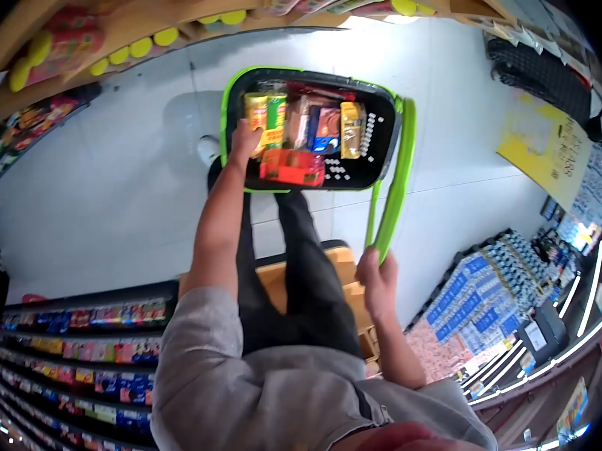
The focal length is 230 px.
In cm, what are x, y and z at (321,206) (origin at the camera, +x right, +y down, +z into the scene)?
(11.9, -10.9, 131.8)

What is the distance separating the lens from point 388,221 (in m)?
0.299

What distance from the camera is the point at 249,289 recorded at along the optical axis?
1.711 feet

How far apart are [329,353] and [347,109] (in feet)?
2.250

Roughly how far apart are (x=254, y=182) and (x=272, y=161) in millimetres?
85

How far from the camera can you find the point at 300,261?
2.148 ft

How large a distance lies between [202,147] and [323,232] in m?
0.843

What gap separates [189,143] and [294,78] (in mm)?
598

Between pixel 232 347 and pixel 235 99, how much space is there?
55.2 centimetres

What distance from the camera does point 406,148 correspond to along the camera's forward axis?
9.74 inches

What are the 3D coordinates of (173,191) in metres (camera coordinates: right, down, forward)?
(-0.593, -0.165, 0.958)

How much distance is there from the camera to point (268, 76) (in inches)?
19.35

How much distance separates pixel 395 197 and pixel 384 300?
154mm

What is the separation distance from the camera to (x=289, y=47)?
0.734 metres

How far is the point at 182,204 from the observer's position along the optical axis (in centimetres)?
100.6

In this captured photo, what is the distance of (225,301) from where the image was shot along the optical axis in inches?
10.55

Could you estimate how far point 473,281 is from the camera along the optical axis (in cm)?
182.8

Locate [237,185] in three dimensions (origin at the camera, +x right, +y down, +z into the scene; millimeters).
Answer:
(-122, -77, 432)
